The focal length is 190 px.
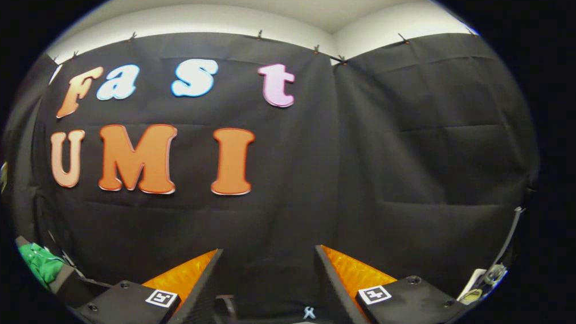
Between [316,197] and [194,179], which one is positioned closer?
[194,179]

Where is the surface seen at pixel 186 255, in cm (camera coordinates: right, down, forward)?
(-45.9, 48.7, 65.5)

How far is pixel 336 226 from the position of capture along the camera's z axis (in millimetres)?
933

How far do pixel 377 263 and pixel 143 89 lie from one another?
57.73 inches

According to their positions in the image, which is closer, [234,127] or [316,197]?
[234,127]

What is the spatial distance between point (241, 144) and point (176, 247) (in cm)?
62.1

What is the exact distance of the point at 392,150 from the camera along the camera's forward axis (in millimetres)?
751

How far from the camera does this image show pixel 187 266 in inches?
3.86

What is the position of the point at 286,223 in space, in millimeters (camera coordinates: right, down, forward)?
(-1, 339, 858)

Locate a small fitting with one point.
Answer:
[493,275]

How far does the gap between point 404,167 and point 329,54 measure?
104.4 cm

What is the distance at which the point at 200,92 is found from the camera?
2.454 feet

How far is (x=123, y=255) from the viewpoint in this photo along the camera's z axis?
523mm

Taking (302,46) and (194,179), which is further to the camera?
(302,46)

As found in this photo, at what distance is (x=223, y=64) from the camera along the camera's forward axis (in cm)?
80.2

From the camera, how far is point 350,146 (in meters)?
0.95

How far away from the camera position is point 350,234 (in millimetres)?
850

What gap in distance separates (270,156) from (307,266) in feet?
2.30
